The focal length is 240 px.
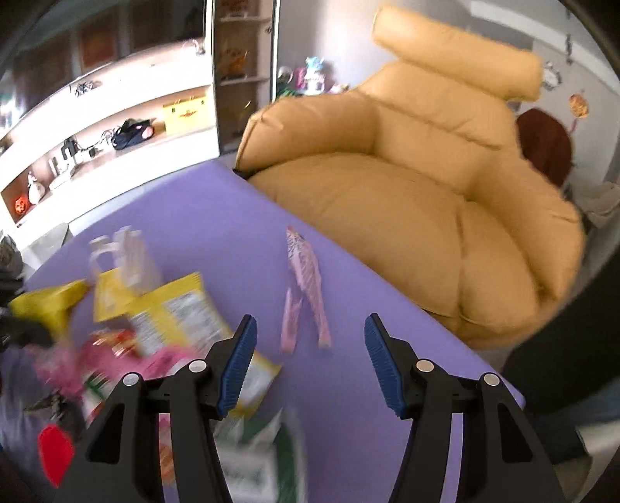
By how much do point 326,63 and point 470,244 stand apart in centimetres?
218.1

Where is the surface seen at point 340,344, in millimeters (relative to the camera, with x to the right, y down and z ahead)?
(24, 67, 183)

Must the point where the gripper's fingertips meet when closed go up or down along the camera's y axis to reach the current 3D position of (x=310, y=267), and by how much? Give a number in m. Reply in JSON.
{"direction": "up", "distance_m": 0.030}

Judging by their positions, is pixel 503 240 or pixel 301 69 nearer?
pixel 503 240

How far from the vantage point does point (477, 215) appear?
413 millimetres

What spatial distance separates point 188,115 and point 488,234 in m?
1.718

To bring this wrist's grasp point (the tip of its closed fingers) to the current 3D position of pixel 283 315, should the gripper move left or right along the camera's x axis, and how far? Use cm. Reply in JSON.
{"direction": "left", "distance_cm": 2.3}

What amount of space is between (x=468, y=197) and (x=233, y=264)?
0.623 metres

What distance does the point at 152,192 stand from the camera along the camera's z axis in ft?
0.976

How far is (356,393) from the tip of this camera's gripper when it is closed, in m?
0.077

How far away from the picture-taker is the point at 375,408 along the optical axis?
0.150m

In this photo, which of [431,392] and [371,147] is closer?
[431,392]

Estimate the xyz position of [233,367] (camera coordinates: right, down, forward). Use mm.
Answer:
(-29, 40, 79)

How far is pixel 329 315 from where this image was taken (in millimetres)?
199

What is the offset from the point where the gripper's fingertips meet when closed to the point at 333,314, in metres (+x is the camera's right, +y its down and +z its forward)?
(0.018, 0.009, 0.070)

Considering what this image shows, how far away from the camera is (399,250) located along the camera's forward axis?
0.328 m

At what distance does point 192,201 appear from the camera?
0.283m

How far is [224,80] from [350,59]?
1.280 meters

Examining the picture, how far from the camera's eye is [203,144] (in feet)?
4.559

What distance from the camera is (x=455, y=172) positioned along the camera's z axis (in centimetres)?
54.8

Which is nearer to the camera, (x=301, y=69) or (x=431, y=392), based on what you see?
(x=431, y=392)

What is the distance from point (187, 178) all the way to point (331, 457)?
38.9 centimetres

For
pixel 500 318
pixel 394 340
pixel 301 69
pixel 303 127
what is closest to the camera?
pixel 394 340

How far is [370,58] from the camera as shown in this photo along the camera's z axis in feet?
5.724

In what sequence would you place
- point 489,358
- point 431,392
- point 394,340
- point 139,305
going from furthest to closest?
point 489,358
point 139,305
point 394,340
point 431,392

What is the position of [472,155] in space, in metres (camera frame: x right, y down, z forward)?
(0.464, -0.302, 0.524)

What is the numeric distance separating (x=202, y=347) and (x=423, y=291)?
287 mm
